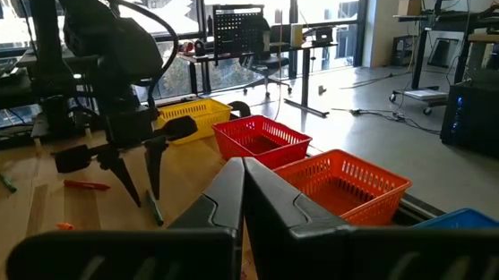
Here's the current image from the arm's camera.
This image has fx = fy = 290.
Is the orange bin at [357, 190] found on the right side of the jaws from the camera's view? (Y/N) Y
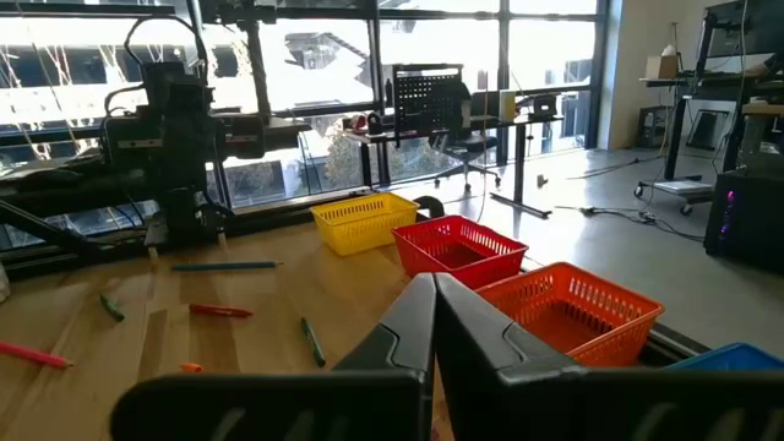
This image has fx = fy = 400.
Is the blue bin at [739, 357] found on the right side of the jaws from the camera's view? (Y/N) Y
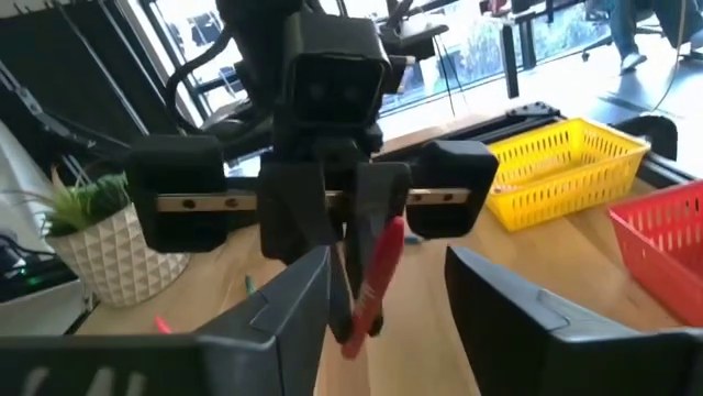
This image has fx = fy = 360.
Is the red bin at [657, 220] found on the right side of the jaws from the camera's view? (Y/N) Y
